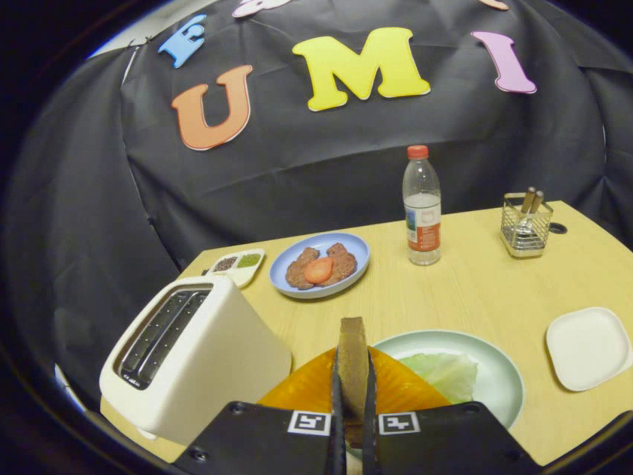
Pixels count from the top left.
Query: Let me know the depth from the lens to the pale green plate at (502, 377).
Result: About 15.2 centimetres.
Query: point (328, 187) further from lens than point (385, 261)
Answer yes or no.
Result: Yes.
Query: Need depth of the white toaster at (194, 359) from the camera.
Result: About 14.0 centimetres.
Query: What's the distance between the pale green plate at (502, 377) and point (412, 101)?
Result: About 74.8 centimetres.
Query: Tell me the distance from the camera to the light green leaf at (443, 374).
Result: About 19.2 centimetres.
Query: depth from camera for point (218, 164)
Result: About 72.1 centimetres.
